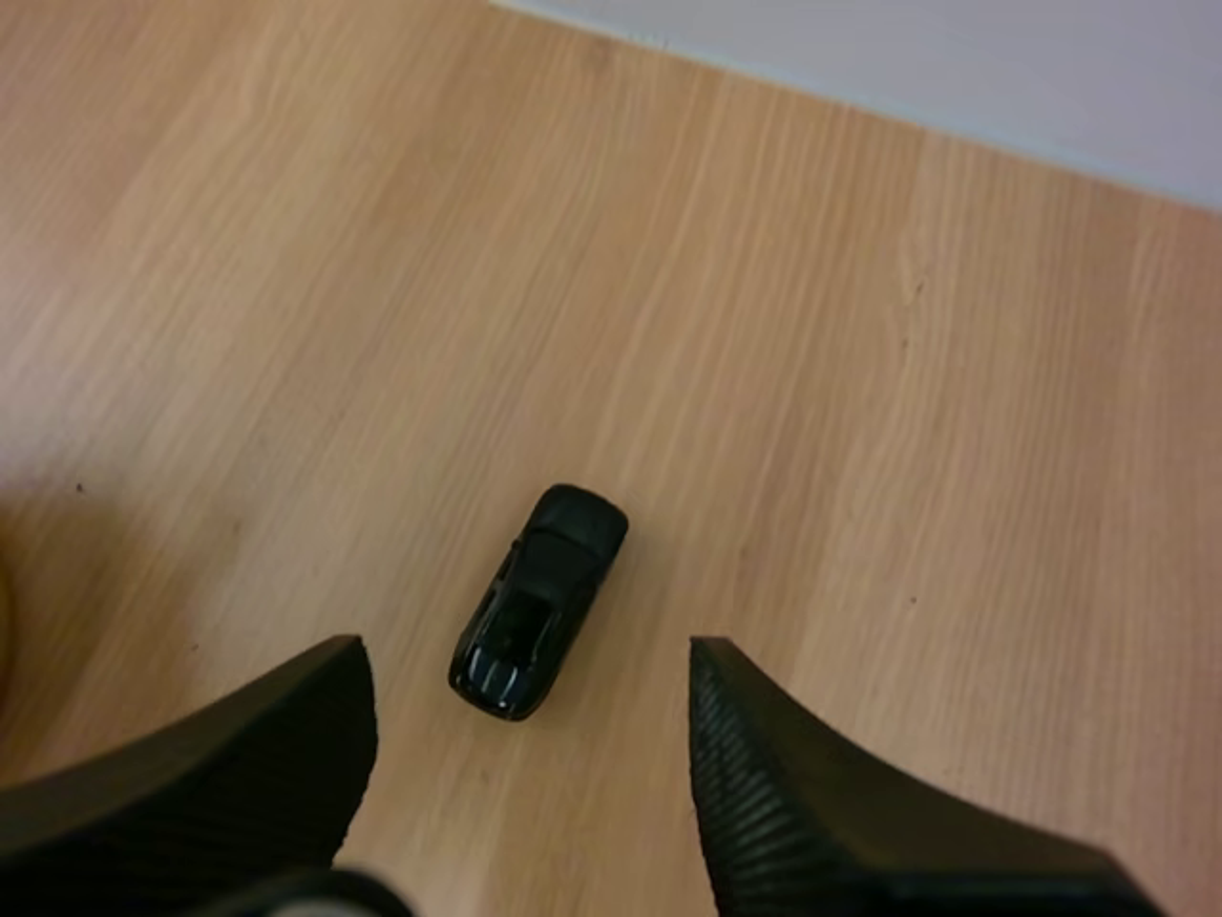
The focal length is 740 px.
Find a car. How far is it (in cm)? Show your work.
Position in the image: (520, 635)
Opposite edges: (482, 709), (590, 492)
Apparent size = sqrt((590 - 482)^2 + (709 - 492)^2) = 242 px
True size: about 6.6 cm
Distance from the camera = focal length * true size / apparent size = 740 * 6.6 / 242 = 20.2 cm
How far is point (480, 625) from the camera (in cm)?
19.9
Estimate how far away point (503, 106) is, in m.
0.28
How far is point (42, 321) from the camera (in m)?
0.24
